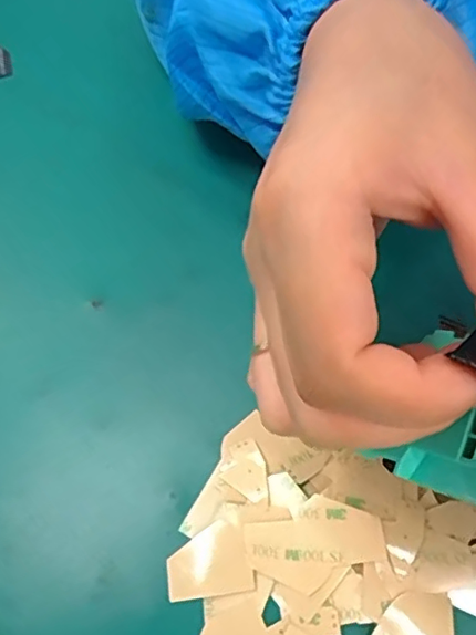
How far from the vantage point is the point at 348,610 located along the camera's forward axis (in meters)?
0.202

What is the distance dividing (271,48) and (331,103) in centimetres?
6.7

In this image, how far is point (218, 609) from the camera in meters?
0.208

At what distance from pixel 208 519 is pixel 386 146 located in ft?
0.472

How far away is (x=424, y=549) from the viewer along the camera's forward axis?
210mm

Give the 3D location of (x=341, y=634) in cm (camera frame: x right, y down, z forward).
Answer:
(3.4, 10.4, 20.0)

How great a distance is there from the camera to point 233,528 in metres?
0.216

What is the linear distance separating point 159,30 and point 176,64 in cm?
6.0

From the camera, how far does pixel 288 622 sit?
204 mm

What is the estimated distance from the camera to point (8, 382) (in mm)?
255

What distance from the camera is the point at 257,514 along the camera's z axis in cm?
21.7

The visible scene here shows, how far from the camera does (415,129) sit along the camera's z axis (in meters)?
0.138

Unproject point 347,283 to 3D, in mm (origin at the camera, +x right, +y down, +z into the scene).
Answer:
(22, -7, 126)

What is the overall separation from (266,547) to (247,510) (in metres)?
0.014

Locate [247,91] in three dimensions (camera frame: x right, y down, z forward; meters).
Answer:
(0.003, -0.075, 0.210)

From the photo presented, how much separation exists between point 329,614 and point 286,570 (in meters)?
0.020

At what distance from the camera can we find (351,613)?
20.2cm
